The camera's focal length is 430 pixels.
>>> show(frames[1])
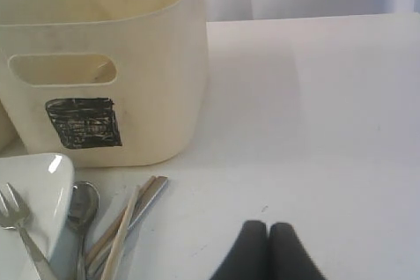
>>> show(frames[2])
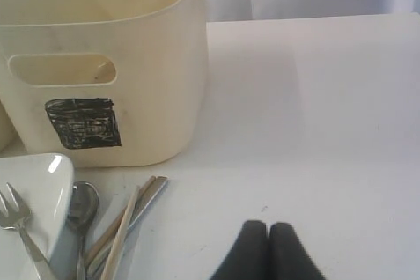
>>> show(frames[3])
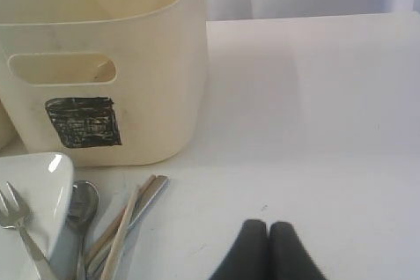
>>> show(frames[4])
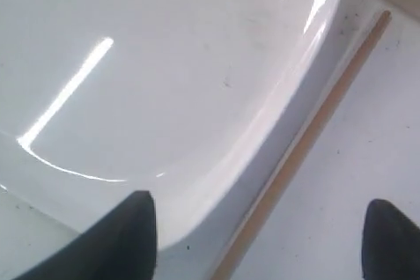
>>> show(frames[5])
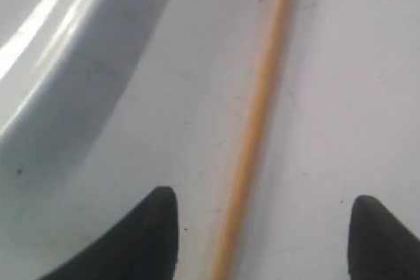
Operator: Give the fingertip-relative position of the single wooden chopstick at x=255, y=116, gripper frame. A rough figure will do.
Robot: The arm brings its fingertips to the single wooden chopstick at x=255, y=116 by translating the gripper 3 millimeters left, 20 millimeters up and 58 millimeters forward.
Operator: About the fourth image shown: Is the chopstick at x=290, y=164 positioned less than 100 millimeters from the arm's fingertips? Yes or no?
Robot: no
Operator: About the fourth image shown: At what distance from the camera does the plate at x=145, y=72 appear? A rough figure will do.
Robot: The distance between the lens and the plate at x=145, y=72 is 284 millimeters.
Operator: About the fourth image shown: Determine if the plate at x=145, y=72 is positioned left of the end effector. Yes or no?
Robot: yes
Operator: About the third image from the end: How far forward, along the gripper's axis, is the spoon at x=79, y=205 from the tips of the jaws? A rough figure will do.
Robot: The approach depth from the fingertips to the spoon at x=79, y=205 is about 207 millimeters.
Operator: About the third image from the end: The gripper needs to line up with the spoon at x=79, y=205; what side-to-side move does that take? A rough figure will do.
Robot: The sideways correction needed to align the end effector with the spoon at x=79, y=205 is 147 millimeters left.
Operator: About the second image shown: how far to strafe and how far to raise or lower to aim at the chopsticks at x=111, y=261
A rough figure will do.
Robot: In the plane at right angles to the fingers, the tool must move to align with the chopsticks at x=111, y=261 by 104 millimeters left and 113 millimeters down.
